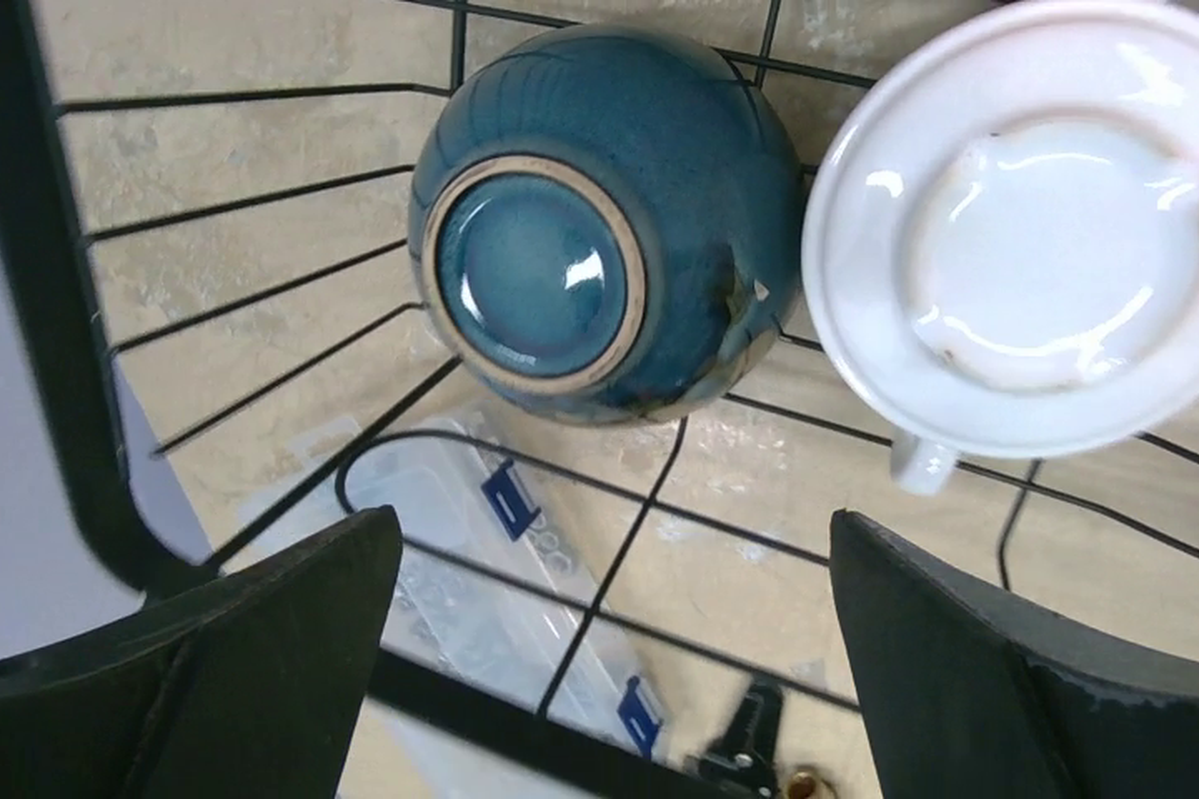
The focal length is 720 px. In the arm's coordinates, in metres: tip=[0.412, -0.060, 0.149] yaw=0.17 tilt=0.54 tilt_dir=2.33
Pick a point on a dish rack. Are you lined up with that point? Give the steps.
Dish rack: pixel (12, 109)
Going straight down, the gripper lands at: (687, 413)
Error right in the picture ~ -0.108 m
Error up in the picture ~ 0.077 m
Picture right, in the arm's axes = (cos(yaw), sin(yaw)) = (cos(0.17), sin(0.17)) = (0.986, 0.169)
Picture up, in the arm's axes = (-sin(yaw), cos(yaw)) = (-0.169, 0.986)
Move = error right * picture right + error up * picture up = -0.108 * (0.986, 0.169) + 0.077 * (-0.169, 0.986) = (-0.120, 0.058) m
New position = tip + move = (0.412, -0.060) + (-0.120, 0.058) = (0.292, -0.002) m
Length of the move = sqrt((-0.120)**2 + 0.058**2) = 0.133 m
Lined up (within 0.02 m)? 0.133 >= 0.02, so no
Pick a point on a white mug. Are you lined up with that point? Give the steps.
White mug: pixel (1061, 212)
Going straight down, the gripper lands at: (687, 413)
Error right in the picture ~ 0.081 m
Error up in the picture ~ 0.060 m
Picture right, in the arm's axes = (cos(yaw), sin(yaw)) = (cos(0.17), sin(0.17)) = (0.986, 0.169)
Picture up, in the arm's axes = (-sin(yaw), cos(yaw)) = (-0.169, 0.986)
Move = error right * picture right + error up * picture up = 0.081 * (0.986, 0.169) + 0.060 * (-0.169, 0.986) = (0.070, 0.073) m
New position = tip + move = (0.412, -0.060) + (0.070, 0.073) = (0.482, 0.013) m
Length of the move = sqrt(0.070**2 + 0.073**2) = 0.101 m
Lined up (within 0.02 m)? 0.101 >= 0.02, so no
